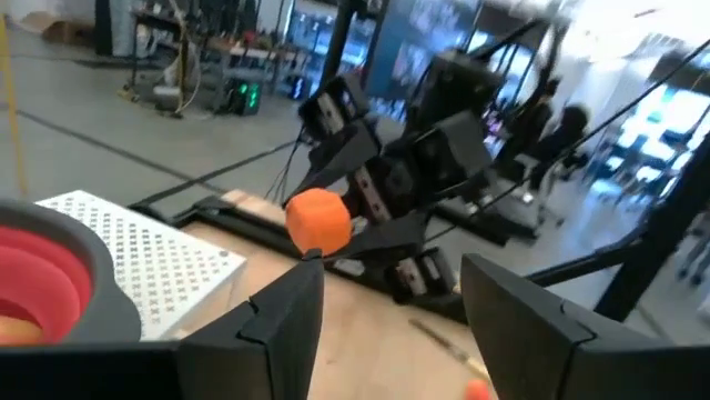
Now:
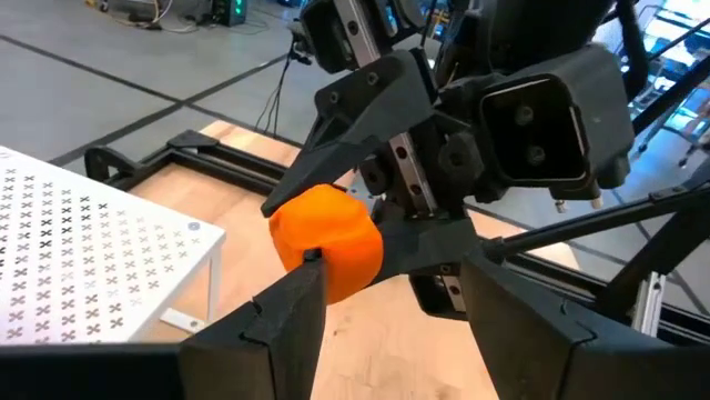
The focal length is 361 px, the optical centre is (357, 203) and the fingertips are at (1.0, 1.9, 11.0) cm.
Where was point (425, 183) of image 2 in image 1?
[381, 202]
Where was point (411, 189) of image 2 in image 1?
[372, 207]
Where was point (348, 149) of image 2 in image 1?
[328, 172]
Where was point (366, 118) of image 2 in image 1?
[338, 157]
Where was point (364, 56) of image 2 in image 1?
[336, 128]
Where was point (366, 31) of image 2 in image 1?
[337, 115]
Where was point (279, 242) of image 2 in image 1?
[292, 221]
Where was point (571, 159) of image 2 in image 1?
[459, 174]
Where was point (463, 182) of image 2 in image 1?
[403, 196]
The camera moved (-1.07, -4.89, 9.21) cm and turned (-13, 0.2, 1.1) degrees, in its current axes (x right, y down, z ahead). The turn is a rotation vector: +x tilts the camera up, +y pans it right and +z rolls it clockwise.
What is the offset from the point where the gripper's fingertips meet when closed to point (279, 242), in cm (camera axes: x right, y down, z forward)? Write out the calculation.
Match in image 1: (292, 221)
Lens distortion: small
Without the rotation = (292, 221) rotated by (13, -0.2, -1.1) degrees = (289, 140)
Disparity in y = 140 - 242 = -102 px
Pixels from centre = 140 - 203 = -63 px
Depth = (focal length · move down - pixels from centre · move ahead) / disparity = (361 · (-4.89) - (-63) · 9.21) / (-102) = (-1765.29 - (-580.23)) / (-102) = -1185.06 / (-102) = 11.6 cm
Right of the camera = (x - centre x) · depth / focal length = (279 - 357) · 11.6 / 361 = -2.5 cm
Down from the camera = (y - centre y) · depth / focal length = (242 - 203) · 11.6 / 361 = 1.3 cm
Offset = (right, down, depth) - fingertips = (-2.5, 1.3, 11.6) - (1.0, 1.9, 11.0) = (-3.5, -0.6, 0.6) cm
Would closing now pinch that exact spot? maybe
